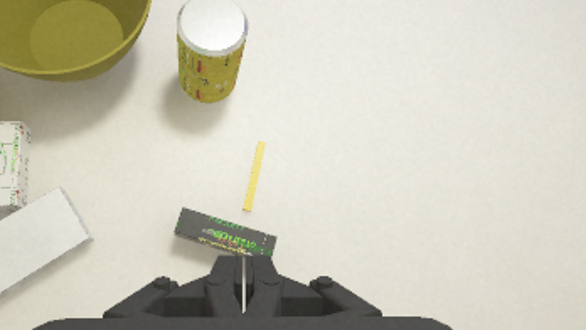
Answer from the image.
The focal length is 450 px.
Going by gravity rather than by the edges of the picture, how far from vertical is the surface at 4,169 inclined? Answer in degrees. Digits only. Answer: 90
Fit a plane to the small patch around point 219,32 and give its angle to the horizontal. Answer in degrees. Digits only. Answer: 0
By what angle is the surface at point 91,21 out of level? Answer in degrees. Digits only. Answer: 0
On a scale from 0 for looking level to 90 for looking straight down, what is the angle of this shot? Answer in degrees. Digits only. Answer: 71
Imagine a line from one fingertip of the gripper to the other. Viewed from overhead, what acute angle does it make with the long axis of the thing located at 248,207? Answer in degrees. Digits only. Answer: 78
